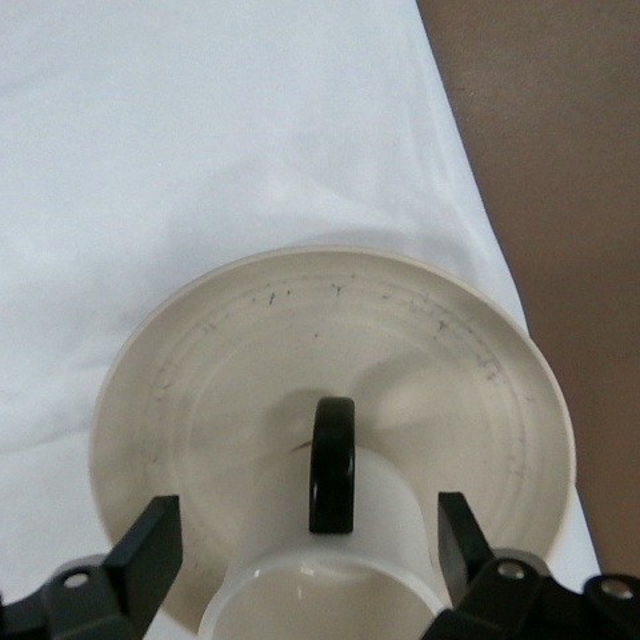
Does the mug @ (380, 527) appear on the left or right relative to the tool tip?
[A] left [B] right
[B]
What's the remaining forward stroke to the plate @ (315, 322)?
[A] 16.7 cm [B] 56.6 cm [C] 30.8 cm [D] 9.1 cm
[D]
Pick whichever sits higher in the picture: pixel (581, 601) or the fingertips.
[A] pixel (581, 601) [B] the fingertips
[B]
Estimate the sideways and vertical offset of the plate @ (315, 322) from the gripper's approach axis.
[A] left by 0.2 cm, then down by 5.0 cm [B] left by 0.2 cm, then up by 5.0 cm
[B]
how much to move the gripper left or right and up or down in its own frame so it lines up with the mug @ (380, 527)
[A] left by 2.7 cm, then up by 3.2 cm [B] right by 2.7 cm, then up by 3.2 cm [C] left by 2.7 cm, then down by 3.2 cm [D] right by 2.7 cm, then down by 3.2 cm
[D]
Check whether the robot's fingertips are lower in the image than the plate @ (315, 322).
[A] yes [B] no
[A]
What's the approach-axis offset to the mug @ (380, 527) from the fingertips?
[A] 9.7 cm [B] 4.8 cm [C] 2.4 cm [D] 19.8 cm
[B]
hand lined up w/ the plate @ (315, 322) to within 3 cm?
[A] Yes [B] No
[B]
